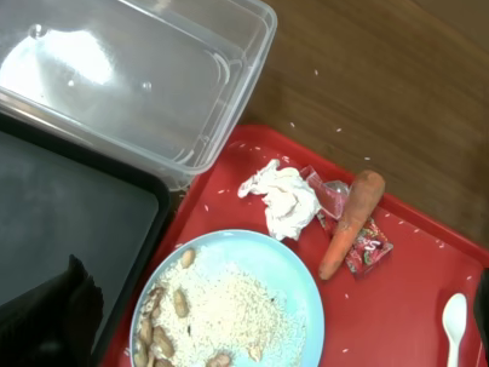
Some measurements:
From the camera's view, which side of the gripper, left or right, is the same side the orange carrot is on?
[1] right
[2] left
1
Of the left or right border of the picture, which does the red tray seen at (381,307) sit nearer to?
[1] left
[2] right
2
